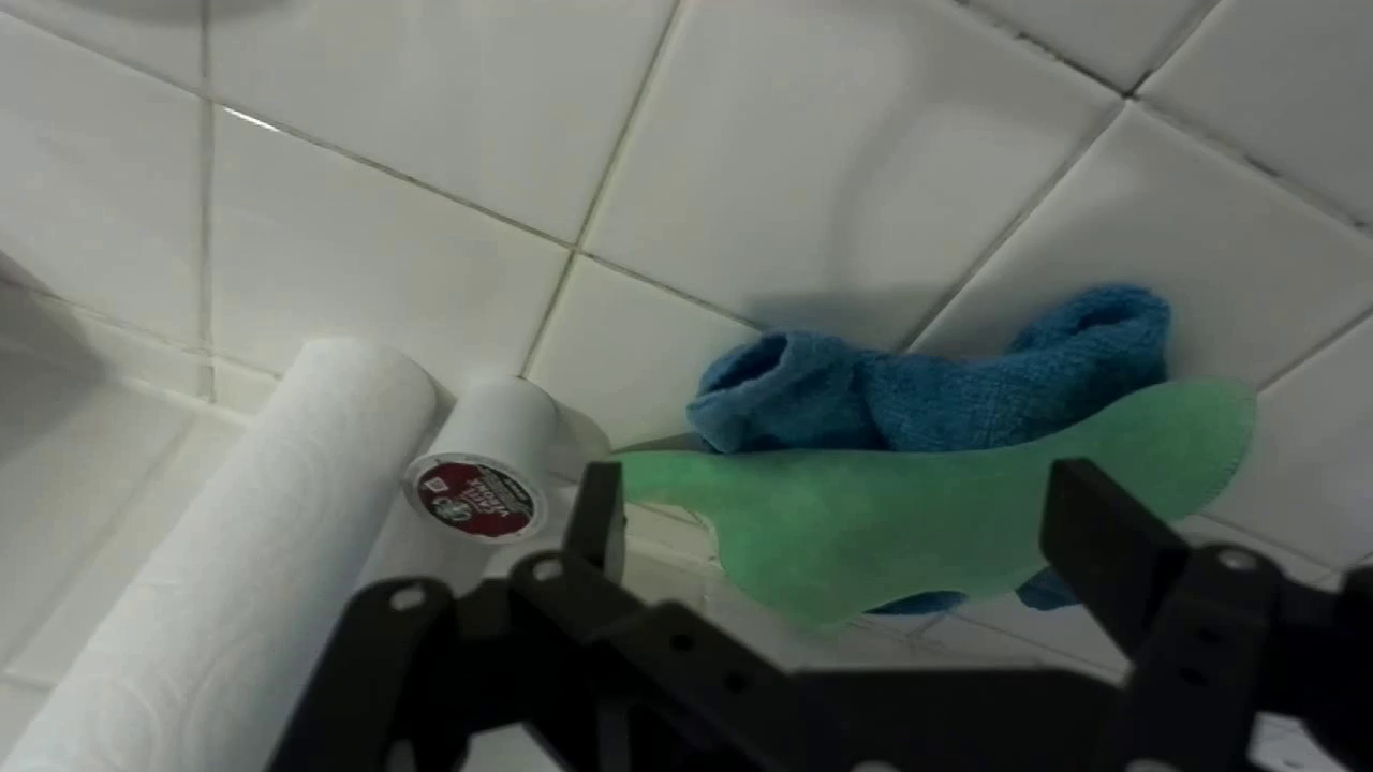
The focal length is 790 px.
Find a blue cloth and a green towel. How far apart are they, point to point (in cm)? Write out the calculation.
Blue cloth: pixel (798, 389), depth ≈ 24.3 cm
Green towel: pixel (855, 529), depth ≈ 23.9 cm
Difference in the image plane ≈ 4.6 cm
Depth difference = 24.3 − 23.9 = 0.4 cm
Total distance = √(difference in the image plane² + depth difference²) = √(4.6² + 0.4²) = 4.6 cm
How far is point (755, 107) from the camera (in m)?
0.208
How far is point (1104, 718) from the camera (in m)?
0.079
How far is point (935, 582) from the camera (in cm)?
24.9
